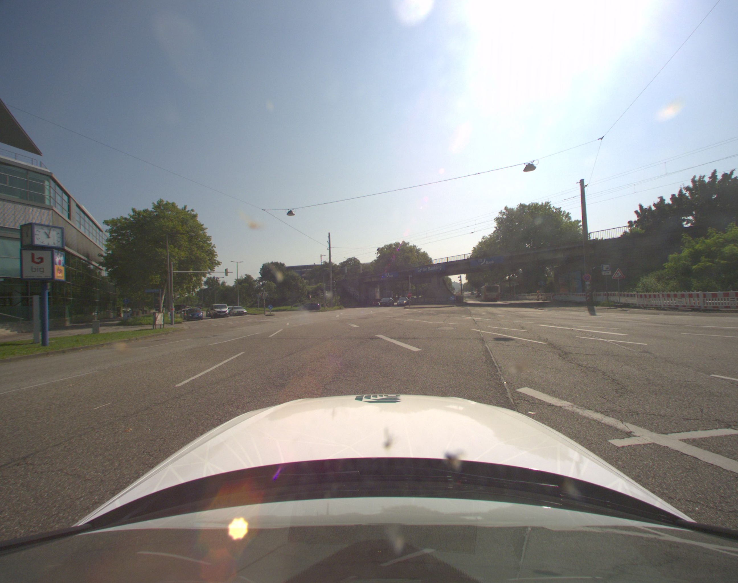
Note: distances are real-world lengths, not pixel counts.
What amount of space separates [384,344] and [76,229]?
5213cm

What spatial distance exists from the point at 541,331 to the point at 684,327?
5.37m

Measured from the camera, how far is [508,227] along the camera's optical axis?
231 ft

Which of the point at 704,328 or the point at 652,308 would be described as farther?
the point at 652,308

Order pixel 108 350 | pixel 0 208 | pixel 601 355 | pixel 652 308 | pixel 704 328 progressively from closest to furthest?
pixel 601 355
pixel 704 328
pixel 108 350
pixel 652 308
pixel 0 208

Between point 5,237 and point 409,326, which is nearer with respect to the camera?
point 409,326

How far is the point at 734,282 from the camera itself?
16.9 metres

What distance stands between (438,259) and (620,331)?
36457mm

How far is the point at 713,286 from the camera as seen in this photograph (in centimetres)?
1704

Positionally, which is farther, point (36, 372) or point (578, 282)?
point (578, 282)

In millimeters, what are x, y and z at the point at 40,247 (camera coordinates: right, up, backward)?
(-14518, 1821, -12020)

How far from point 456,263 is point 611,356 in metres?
37.7

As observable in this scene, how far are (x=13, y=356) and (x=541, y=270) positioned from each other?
230 feet

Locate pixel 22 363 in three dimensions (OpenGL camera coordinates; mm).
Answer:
(-11756, -2436, -9237)

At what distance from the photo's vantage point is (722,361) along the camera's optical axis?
5.28 m

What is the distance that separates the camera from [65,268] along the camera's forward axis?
13.0 m

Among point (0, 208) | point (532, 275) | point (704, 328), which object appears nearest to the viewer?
point (704, 328)

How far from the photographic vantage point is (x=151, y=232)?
35805 mm

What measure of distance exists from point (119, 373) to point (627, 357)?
11.1m

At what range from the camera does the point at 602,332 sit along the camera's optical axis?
9021mm

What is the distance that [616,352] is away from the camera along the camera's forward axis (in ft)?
20.3

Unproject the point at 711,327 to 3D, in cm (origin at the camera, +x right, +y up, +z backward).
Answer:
(1174, -130, -961)

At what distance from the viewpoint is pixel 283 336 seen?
428 inches
